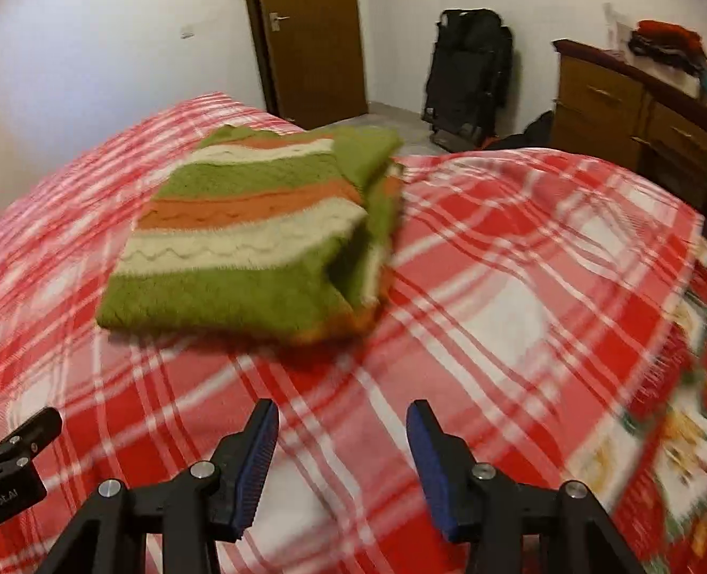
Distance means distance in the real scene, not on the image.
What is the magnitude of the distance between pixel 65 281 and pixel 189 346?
0.24 m

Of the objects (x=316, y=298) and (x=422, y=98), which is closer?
(x=316, y=298)

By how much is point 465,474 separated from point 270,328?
133mm

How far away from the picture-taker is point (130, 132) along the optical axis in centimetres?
82.6

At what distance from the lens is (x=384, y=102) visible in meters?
2.44

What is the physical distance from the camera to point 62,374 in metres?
0.18

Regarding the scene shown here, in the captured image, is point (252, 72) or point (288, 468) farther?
point (252, 72)

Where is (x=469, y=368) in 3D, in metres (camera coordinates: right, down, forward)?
(0.057, 0.039, 0.149)

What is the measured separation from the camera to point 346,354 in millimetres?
177

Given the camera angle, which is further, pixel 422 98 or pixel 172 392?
pixel 422 98

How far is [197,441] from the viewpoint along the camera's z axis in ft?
0.51

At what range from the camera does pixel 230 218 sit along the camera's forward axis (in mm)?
225

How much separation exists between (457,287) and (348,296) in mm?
64

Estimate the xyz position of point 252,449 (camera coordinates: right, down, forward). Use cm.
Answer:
(-2.8, 4.5, 8.0)

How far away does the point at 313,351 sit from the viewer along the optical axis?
0.607 ft

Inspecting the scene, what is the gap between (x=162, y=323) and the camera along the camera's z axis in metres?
0.19

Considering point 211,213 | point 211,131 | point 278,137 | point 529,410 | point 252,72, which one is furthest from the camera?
point 252,72

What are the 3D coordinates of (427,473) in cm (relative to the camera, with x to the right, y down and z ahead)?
(2.2, 5.2, 8.1)

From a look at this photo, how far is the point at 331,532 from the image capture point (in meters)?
0.12

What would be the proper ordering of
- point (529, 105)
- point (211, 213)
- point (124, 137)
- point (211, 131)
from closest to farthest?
point (211, 213) < point (211, 131) < point (124, 137) < point (529, 105)

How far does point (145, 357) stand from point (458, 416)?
204 mm

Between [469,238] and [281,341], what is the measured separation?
0.472ft

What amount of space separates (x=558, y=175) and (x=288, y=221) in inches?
10.45
